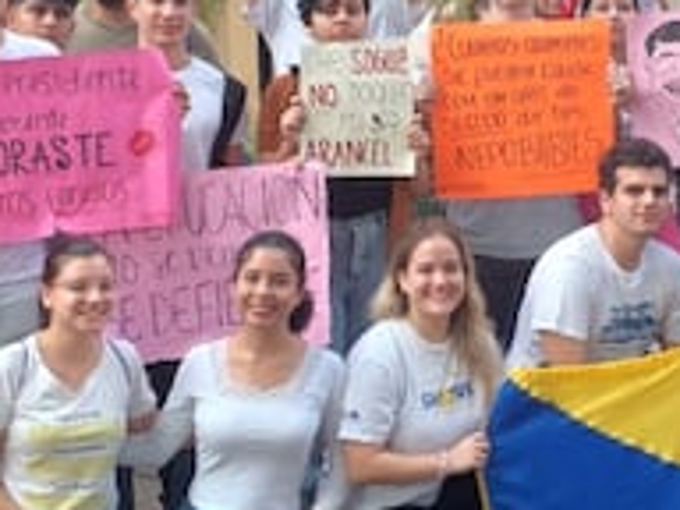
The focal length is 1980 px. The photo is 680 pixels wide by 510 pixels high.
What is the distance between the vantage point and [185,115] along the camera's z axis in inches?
225

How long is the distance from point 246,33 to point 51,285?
48.0 ft

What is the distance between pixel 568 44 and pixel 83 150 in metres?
1.46

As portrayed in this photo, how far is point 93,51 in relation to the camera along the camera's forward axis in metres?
5.87

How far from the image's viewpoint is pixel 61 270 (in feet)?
16.4

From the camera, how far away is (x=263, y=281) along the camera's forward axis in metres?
5.04

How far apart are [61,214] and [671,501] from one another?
1824 millimetres

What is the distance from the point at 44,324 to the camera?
560 centimetres

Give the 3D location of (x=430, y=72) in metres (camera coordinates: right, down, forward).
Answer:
(0.27, -0.54, 5.86)

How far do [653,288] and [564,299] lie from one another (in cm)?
30

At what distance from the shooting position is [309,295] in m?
5.56

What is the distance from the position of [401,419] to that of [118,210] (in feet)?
3.35

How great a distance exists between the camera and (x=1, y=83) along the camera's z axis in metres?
5.41

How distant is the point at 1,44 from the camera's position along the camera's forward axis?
558 centimetres

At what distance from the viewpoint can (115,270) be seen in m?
5.66

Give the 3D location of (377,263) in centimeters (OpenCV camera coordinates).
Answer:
(12, 3, 609)

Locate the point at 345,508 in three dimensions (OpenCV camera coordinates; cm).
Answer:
(2, 67, 529)

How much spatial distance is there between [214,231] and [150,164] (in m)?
0.29
